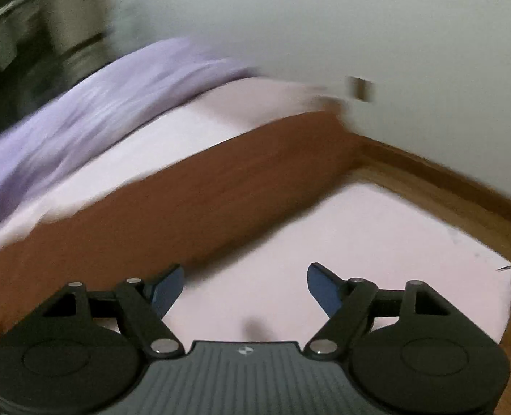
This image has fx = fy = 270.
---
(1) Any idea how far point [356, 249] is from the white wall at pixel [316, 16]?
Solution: Approx. 99.7 centimetres
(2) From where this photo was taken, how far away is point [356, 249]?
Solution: Approx. 21.1 centimetres
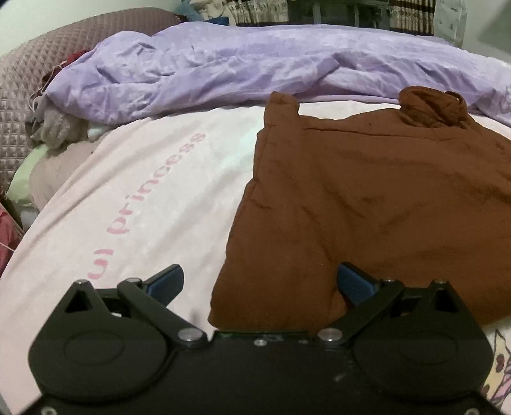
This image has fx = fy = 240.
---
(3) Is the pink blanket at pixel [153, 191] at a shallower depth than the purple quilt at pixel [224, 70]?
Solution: Yes
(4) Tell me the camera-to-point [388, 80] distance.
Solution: Approx. 36.0 centimetres
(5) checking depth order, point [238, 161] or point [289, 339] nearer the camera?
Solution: Point [289, 339]
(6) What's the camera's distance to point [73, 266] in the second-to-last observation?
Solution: Approx. 21.8 centimetres
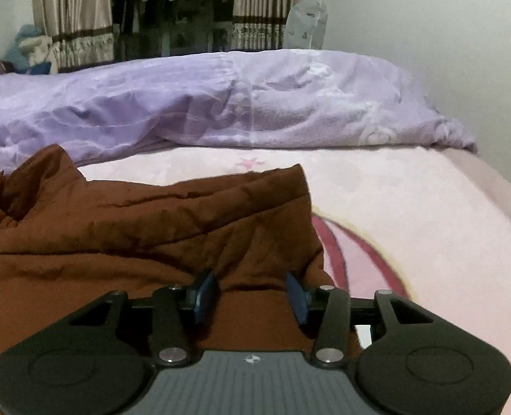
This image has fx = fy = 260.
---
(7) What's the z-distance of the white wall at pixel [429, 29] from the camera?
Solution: Approx. 87.0 centimetres
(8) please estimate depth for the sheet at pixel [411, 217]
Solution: Approx. 24.2 centimetres
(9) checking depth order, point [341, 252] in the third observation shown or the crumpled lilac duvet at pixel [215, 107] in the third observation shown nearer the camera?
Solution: Point [341, 252] in the third observation shown
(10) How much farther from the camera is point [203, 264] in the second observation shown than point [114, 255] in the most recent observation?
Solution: 5.1 centimetres
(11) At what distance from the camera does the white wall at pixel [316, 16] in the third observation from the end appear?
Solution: Approx. 83.0 centimetres
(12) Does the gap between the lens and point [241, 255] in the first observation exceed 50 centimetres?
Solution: No
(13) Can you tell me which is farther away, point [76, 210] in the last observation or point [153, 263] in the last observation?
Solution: Point [76, 210] in the last observation
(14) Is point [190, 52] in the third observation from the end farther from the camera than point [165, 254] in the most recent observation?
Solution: Yes
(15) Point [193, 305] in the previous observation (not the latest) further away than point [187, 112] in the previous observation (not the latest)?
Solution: No
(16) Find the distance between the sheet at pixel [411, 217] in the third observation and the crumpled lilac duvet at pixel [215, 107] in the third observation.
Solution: Approx. 27.2 centimetres
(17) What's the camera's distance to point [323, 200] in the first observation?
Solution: Approx. 25.7 centimetres
